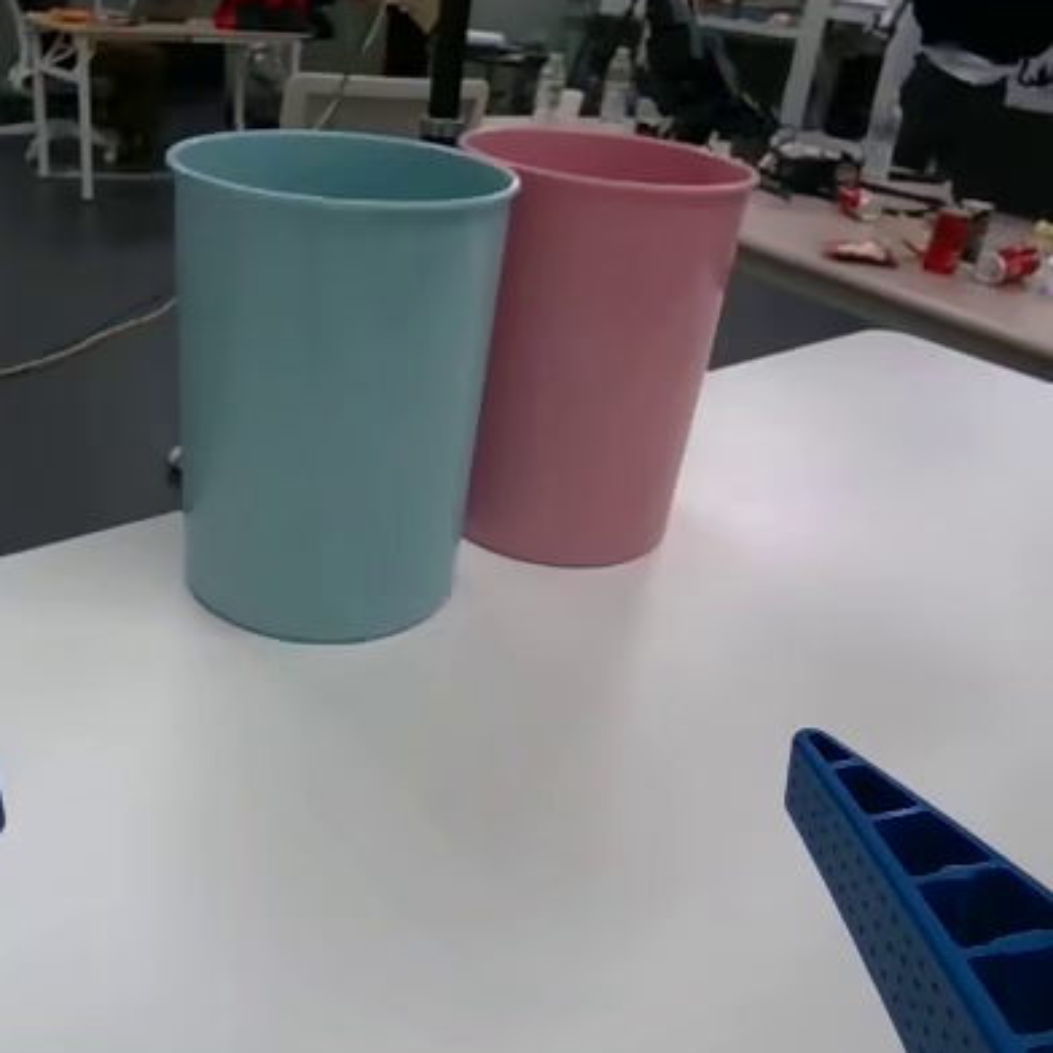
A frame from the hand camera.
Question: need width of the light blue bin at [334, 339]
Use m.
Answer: 0.142

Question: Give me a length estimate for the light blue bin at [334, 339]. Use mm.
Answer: 266

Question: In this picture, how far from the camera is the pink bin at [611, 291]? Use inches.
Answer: 21.0

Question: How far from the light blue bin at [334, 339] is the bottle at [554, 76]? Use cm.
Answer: 243.5

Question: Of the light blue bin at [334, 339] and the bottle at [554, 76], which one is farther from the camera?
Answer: bottle

